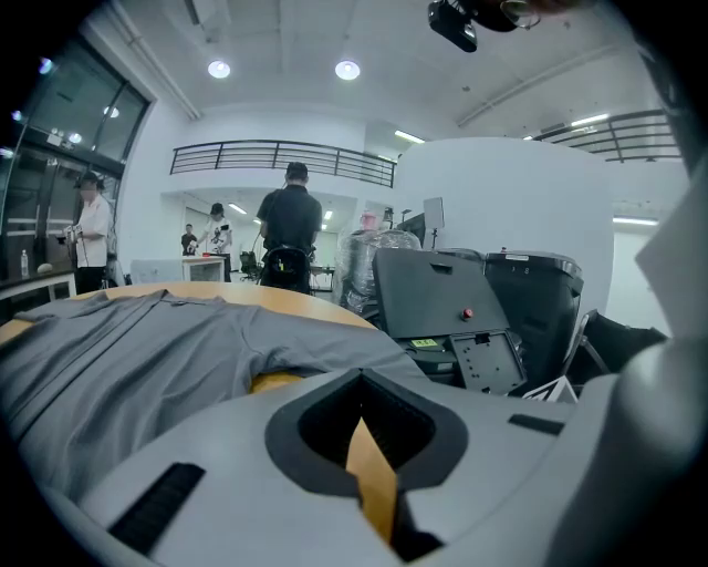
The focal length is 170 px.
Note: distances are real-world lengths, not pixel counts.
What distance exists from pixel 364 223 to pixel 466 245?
5.050 feet

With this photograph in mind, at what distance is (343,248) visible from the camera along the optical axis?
1204 mm

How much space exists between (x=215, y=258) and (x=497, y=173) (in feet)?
12.84

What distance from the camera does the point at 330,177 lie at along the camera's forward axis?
351.5 cm

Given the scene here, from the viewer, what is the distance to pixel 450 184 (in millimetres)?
2113

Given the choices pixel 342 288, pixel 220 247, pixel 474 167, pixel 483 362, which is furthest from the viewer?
pixel 220 247

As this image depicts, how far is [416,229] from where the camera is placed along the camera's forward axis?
240.7cm

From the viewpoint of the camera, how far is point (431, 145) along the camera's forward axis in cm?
242.1

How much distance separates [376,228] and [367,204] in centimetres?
328.6

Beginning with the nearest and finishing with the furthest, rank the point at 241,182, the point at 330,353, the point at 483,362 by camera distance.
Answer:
the point at 330,353
the point at 483,362
the point at 241,182

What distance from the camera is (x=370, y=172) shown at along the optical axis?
3.89 meters

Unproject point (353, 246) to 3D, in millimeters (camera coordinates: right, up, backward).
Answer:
(-25, 253, -1060)

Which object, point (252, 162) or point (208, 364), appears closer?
point (208, 364)

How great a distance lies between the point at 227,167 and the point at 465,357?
16.988 ft

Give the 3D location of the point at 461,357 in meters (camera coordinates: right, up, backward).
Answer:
(0.243, -0.167, -0.336)

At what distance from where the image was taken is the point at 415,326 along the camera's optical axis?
414 millimetres

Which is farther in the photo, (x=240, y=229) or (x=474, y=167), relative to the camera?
(x=240, y=229)

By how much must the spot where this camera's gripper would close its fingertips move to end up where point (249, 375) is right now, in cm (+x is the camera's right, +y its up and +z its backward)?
(-12.9, -4.8, -4.6)

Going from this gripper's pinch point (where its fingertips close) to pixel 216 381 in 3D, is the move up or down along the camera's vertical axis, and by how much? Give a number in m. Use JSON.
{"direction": "down", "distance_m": 0.055}

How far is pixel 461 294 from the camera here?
0.52m

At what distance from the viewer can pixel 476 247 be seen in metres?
1.77

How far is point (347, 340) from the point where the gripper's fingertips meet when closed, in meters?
0.18

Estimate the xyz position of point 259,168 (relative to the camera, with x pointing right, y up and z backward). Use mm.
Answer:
(-2268, 2711, -3088)

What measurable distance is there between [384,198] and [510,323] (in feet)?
13.07

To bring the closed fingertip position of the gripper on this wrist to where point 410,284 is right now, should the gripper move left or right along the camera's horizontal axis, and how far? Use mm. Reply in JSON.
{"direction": "right", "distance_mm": 156}

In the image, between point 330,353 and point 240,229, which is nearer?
point 330,353

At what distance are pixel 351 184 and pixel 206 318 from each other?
13.850 feet
